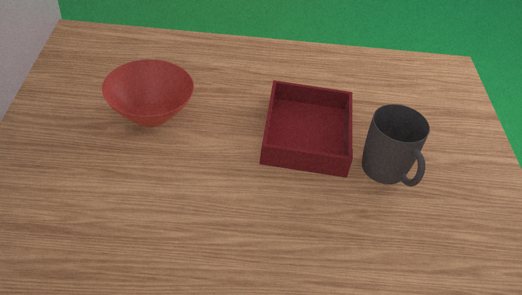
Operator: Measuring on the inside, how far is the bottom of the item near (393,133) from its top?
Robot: roughly 8.9 cm
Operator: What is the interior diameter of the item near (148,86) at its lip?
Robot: roughly 13.2 cm
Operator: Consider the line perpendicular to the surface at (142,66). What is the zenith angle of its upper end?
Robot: roughly 64°
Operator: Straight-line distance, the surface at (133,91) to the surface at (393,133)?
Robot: roughly 40.9 cm
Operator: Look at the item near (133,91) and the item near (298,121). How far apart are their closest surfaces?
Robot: roughly 11.6 cm
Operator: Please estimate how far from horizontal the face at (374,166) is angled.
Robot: roughly 85°
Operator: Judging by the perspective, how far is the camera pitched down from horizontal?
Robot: roughly 45°
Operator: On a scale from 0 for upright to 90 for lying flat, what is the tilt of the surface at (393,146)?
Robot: roughly 0°
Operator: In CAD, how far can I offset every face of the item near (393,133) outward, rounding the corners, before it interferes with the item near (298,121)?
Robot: roughly 1.8 cm
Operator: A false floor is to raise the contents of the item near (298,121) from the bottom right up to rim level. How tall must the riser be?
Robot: roughly 3.4 cm
